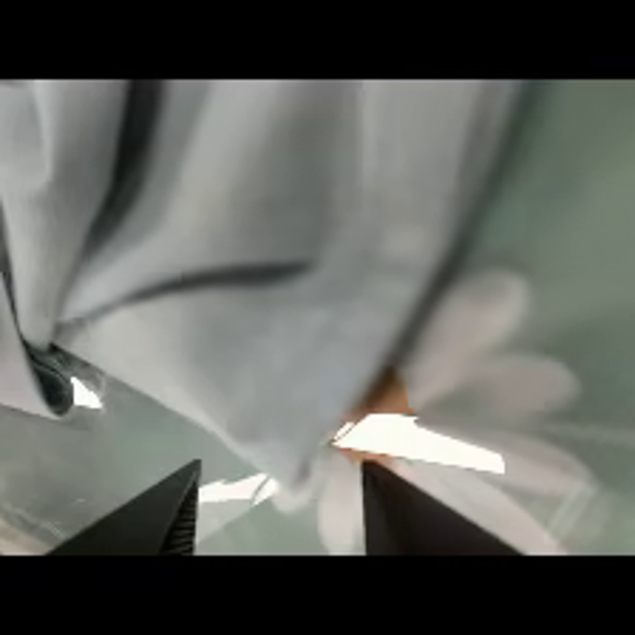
<question>Is pixel x=344, y=208 in excess of 40 cm from the lens?</question>
<answer>no</answer>
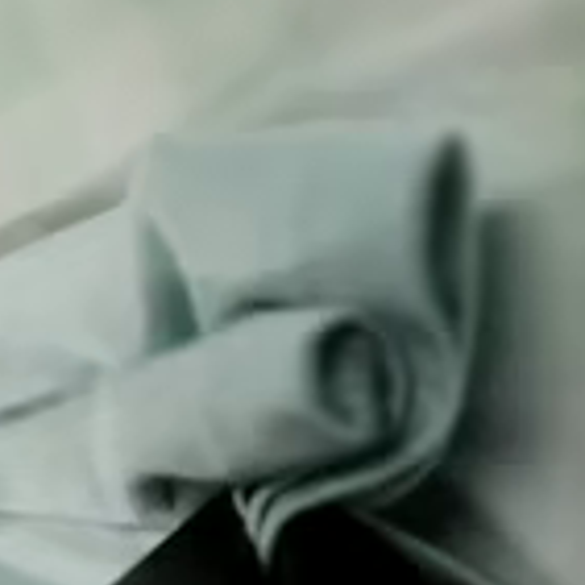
<question>Is pixel x=574, y=566 in excess of 9 cm from the lens?</question>
<answer>yes</answer>
